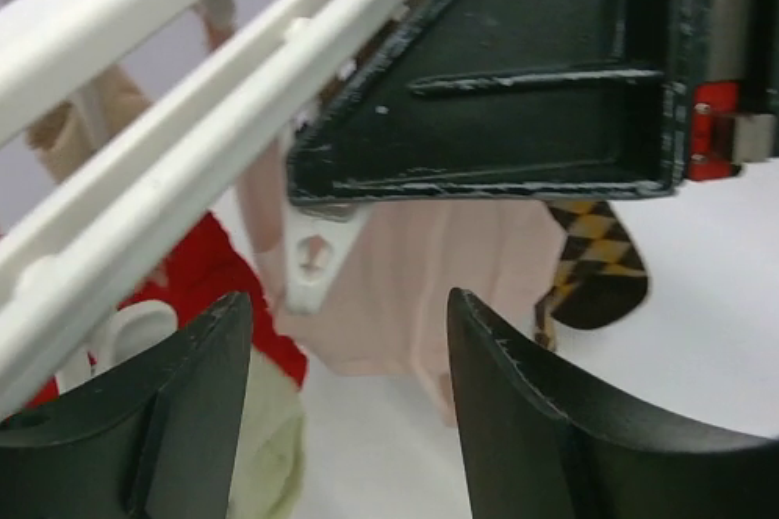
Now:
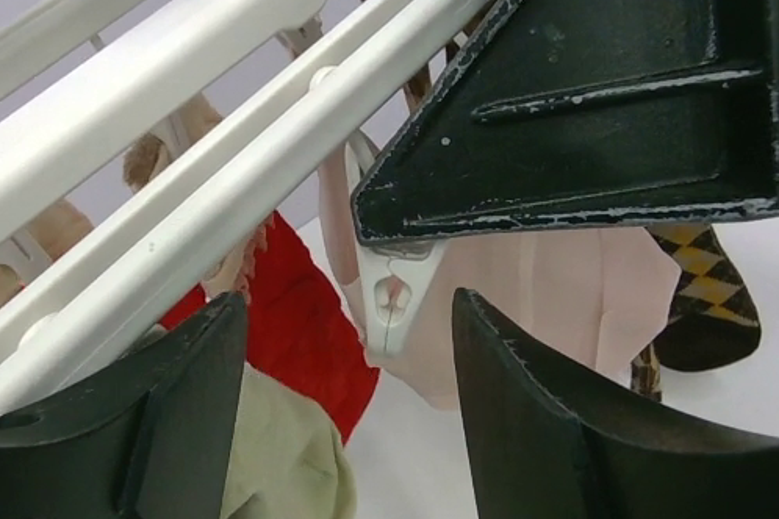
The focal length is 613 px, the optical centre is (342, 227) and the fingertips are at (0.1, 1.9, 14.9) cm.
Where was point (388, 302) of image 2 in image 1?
[307, 261]
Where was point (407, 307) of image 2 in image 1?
[327, 266]
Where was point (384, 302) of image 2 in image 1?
[303, 261]
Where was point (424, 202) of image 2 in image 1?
[356, 166]
